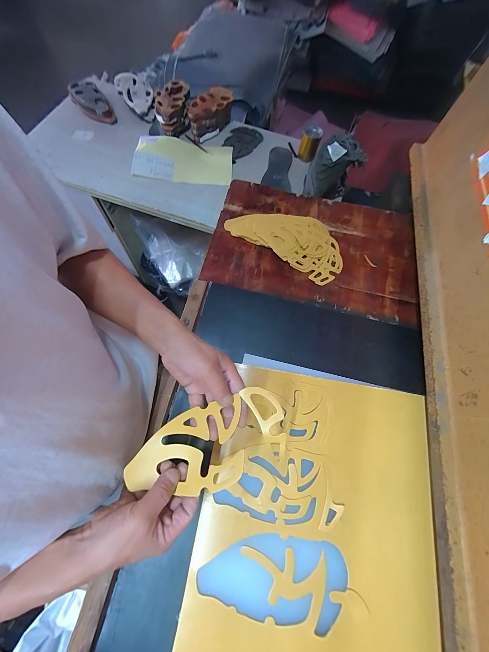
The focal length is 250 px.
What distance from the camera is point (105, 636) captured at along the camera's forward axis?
360mm

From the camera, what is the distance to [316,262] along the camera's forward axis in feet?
2.008

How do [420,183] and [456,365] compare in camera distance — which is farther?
[420,183]

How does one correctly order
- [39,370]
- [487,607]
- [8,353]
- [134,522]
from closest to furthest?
[8,353] → [39,370] → [134,522] → [487,607]

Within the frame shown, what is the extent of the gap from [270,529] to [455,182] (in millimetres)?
772

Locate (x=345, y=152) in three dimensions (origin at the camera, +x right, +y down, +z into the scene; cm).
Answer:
(30.4, -52.1, 73.9)

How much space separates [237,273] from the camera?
1.951 feet

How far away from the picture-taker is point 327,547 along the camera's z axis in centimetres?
38.6

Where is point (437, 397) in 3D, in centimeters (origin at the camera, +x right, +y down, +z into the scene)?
(34.6, 12.8, 44.1)

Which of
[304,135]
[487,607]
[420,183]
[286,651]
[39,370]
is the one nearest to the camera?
[39,370]

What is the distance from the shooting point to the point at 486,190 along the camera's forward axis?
1.481 feet

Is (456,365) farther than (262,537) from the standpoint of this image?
Yes

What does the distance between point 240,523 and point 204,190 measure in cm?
94.8

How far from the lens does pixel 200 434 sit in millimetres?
339

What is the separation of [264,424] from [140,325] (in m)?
0.218

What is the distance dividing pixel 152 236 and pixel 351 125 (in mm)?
1449

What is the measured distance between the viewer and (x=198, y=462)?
33.1 centimetres

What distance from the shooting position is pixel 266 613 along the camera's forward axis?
355 mm

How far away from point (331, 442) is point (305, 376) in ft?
0.405

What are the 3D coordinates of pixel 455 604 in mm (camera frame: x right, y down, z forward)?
(288, 381, 337)

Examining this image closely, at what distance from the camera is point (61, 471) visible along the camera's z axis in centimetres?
25.3

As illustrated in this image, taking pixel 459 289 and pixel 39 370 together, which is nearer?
pixel 39 370

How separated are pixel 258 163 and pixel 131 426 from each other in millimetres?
999
